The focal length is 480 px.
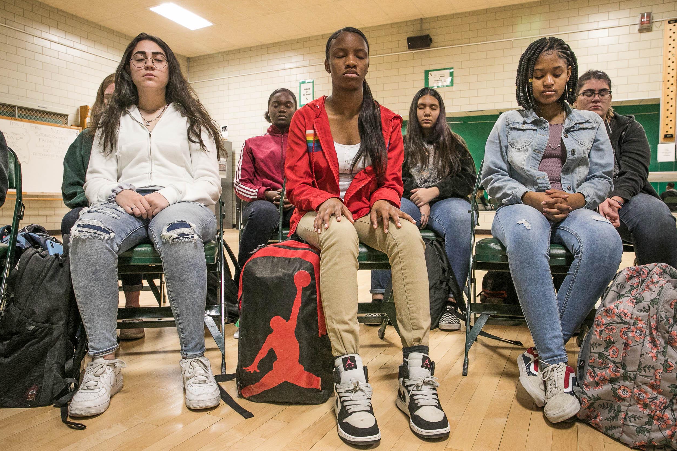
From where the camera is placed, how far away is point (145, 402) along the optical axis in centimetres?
159

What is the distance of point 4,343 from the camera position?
1.52 meters

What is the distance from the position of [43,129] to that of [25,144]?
0.41 meters

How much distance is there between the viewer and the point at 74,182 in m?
2.34

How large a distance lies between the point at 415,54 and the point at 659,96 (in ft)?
12.2

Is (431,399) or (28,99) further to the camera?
(28,99)

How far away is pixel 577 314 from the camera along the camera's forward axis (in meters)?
1.64

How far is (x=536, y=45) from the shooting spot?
6.57ft

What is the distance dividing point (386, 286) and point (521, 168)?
1018mm

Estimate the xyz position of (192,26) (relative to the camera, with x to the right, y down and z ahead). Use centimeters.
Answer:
(-254, -347, 829)

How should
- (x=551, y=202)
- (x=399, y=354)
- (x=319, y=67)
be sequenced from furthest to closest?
(x=319, y=67) > (x=399, y=354) > (x=551, y=202)

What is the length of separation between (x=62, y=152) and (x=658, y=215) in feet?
26.2

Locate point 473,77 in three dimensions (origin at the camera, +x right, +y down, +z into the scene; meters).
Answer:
(2.20, -2.42, 7.77)

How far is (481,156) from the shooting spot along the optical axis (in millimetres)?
8087

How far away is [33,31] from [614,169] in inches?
328

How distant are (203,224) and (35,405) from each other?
795mm

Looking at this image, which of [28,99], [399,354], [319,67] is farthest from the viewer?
[319,67]

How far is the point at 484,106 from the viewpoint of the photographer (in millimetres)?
7719

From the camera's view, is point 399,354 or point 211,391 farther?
point 399,354

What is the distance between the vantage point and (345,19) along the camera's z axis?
8116mm

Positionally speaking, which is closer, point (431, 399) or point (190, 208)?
point (431, 399)

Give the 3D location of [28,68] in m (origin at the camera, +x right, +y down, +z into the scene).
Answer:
(-4.78, -2.43, 7.34)

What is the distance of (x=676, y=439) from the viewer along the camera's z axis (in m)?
1.21
